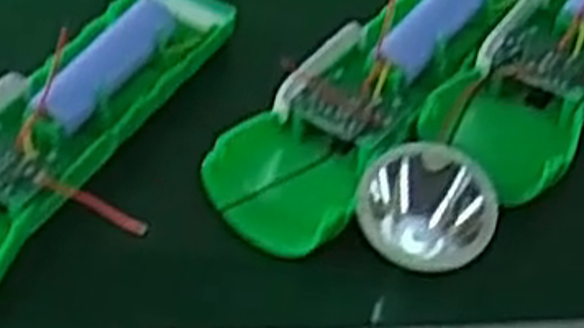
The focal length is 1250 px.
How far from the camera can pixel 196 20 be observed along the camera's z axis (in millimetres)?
440

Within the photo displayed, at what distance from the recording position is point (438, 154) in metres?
0.372

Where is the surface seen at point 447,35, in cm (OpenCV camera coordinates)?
(5.2, -4.3, 42.2)

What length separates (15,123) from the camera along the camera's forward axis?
1.325ft

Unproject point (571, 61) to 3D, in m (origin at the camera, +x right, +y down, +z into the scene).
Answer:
(0.092, -0.033, 0.410)

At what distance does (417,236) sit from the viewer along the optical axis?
399 millimetres

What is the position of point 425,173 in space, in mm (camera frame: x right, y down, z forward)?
(40, 3, 376)

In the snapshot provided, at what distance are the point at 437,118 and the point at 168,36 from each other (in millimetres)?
98

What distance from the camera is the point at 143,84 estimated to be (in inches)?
16.54

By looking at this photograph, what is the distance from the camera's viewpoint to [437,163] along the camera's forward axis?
372mm

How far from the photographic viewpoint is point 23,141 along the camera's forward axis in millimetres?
395

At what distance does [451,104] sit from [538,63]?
0.032 metres

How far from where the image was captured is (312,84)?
0.408m

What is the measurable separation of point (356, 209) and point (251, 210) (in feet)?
0.109

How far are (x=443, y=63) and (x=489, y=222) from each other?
0.208 feet

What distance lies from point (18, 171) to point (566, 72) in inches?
7.03

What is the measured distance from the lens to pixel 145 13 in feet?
1.411
